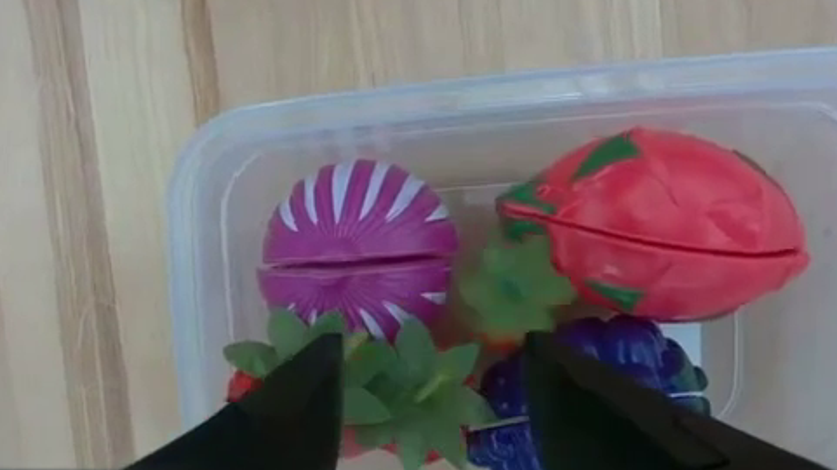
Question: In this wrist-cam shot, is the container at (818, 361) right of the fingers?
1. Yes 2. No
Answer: 1.

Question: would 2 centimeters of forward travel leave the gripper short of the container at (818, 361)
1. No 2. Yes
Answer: 2.

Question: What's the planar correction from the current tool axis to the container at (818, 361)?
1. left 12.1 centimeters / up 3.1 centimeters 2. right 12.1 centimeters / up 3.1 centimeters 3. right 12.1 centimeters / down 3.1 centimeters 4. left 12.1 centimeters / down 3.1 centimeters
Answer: 3.

